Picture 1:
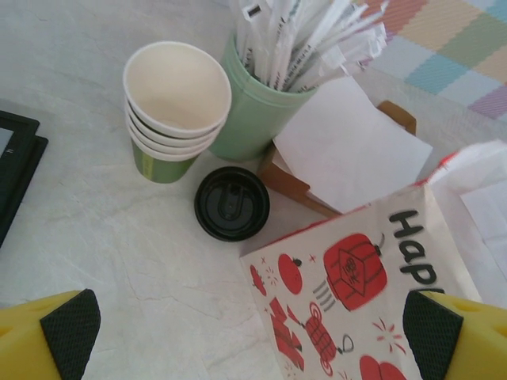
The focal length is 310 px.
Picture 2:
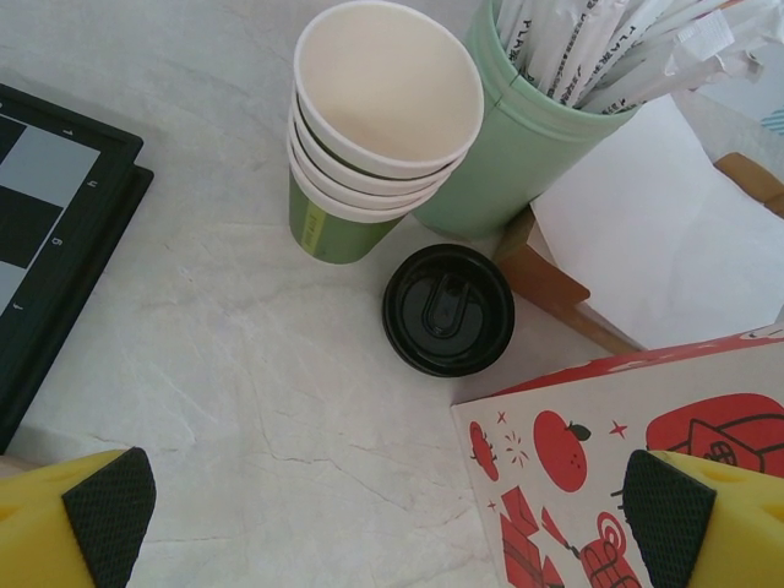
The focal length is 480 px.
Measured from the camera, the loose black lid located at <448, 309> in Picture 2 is 34.0 centimeters away.
